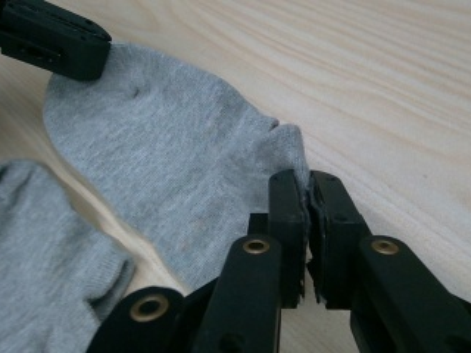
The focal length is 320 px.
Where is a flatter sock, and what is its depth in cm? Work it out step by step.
Pixel: (178, 150)
Opposite edges: (109, 202), (227, 84)
Size in pixels = sqrt((227 - 109)^2 + (202 - 84)^2) = 167 px
Physical size ≈ 7.7 cm
Distance = focal length * physical size / size in pixels = 320 * 7.7 / 167 = 14.8 cm
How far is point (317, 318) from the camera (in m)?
0.119
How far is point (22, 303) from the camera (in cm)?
13.0
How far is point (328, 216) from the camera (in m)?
0.075
